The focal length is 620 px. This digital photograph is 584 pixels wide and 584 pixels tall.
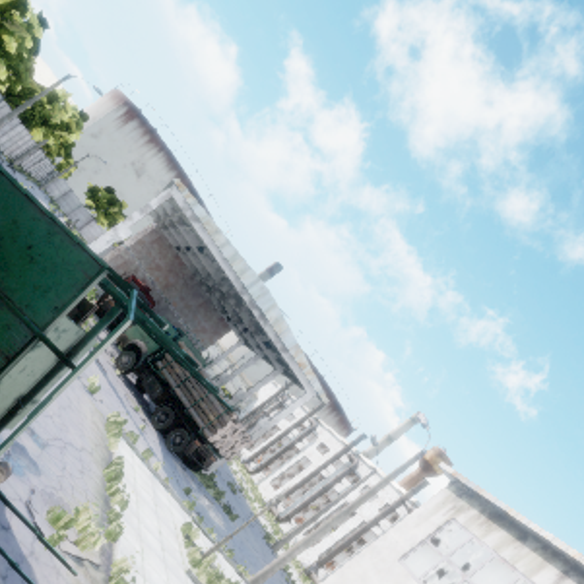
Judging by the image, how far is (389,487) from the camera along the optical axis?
178 ft

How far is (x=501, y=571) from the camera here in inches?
777

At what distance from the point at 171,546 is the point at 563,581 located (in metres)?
10.2

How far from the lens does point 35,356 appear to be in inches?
352

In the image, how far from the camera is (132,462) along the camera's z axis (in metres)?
19.6

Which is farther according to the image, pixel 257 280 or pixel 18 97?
pixel 18 97

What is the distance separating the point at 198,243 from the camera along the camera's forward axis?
3969 cm

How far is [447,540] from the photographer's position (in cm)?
1905

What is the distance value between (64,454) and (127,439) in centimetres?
748

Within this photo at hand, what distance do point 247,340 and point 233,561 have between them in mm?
27580

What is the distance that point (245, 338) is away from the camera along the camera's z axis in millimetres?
51162

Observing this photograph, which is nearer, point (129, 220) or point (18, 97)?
point (129, 220)

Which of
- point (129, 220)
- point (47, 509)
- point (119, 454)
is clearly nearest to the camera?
point (47, 509)

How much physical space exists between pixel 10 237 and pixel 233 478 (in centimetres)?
5063

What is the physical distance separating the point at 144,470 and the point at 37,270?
57.7 feet

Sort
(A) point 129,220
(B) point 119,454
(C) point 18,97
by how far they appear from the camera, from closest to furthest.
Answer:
(B) point 119,454, (A) point 129,220, (C) point 18,97

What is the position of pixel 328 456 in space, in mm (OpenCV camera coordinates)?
(3990, 18298, 65723)

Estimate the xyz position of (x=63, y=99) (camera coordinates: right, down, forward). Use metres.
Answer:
(-27.85, -22.28, 80.12)

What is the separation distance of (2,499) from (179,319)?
4478 centimetres

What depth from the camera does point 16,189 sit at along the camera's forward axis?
4.61 meters

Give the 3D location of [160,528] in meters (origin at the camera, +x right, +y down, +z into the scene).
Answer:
(-3.77, 6.78, 16.68)

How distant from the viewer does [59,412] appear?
52.2ft
